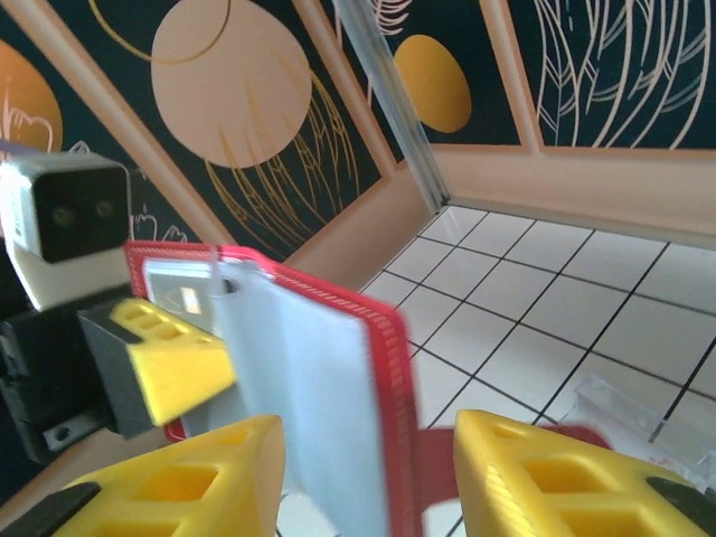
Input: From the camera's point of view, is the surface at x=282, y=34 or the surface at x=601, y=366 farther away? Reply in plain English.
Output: I think the surface at x=282, y=34.
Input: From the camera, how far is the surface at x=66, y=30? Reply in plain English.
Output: Depth: 55.4 centimetres.
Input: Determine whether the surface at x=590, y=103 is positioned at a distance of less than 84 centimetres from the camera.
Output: Yes.
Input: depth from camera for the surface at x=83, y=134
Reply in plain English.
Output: Roughly 59.0 centimetres.
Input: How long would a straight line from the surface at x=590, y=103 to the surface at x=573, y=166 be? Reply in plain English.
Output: About 10.8 centimetres apart.
